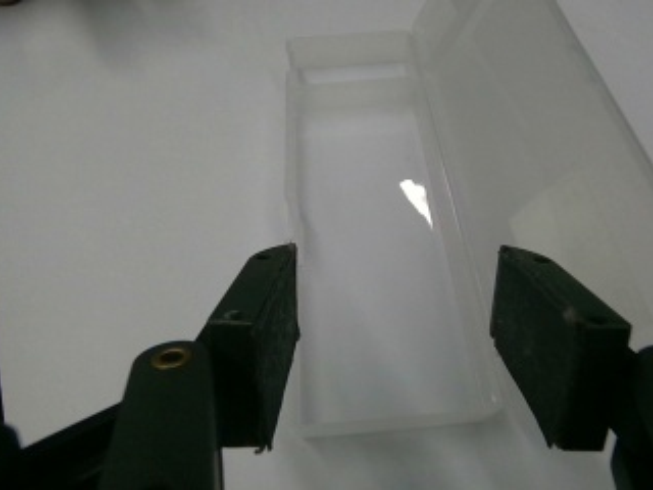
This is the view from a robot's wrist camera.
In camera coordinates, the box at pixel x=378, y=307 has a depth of 185 millimetres.
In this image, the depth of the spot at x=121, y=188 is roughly 231 millimetres.
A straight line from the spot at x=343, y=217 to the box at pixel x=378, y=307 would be 49 millimetres long.
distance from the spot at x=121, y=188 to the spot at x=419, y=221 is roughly 150 millimetres
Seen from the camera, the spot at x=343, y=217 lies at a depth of 211 millimetres.
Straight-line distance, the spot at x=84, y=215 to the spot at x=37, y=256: 27 millimetres.
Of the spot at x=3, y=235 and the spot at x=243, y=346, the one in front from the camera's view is the spot at x=243, y=346.
